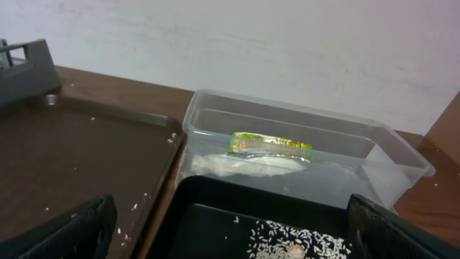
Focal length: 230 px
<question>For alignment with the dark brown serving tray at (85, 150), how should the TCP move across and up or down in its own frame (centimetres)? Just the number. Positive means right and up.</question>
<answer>(-21.7, -10.4)</answer>
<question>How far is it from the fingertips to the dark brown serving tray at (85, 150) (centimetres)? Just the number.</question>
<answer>33.4</answer>
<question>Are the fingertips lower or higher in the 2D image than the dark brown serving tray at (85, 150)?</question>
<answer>lower</answer>
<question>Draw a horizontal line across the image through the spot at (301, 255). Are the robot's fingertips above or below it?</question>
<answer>above</answer>
